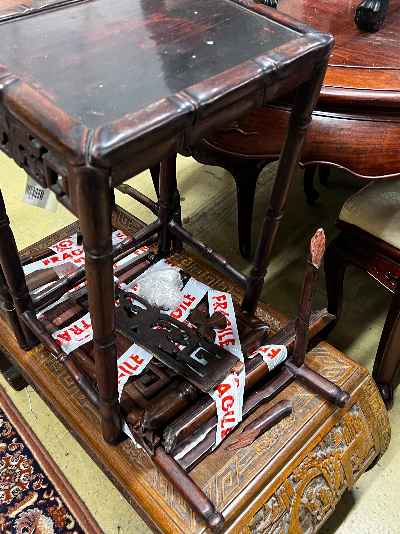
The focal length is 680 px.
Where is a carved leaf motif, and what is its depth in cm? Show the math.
Position in the image: (208, 323)
Endpoints: (190, 315), (225, 328)
Apparent size = sqrt((225 - 190)^2 + (328 - 315)^2) = 37 px
True size: about 6.3 cm
Depth = focal length * true size / apparent size = 680 * 6.3 / 37 = 115.8 cm
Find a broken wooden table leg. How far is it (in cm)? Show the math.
Position in the image: (304, 331)
Endpoints: (315, 392), (317, 230)
Apparent size = sqrt((317 - 315)^2 + (392 - 230)^2) = 162 px
True size: about 25.6 cm
Depth = focal length * true size / apparent size = 680 * 25.6 / 162 = 107.5 cm
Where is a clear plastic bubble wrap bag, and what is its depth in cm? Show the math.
Position in the image: (161, 287)
Endpoints: (143, 275), (182, 300)
Apparent size = sqrt((182 - 143)^2 + (300 - 275)^2) = 46 px
True size: about 8.7 cm
Depth = focal length * true size / apparent size = 680 * 8.7 / 46 = 128.6 cm
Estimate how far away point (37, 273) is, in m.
1.34
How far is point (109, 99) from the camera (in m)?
0.78
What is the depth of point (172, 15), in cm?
93.7
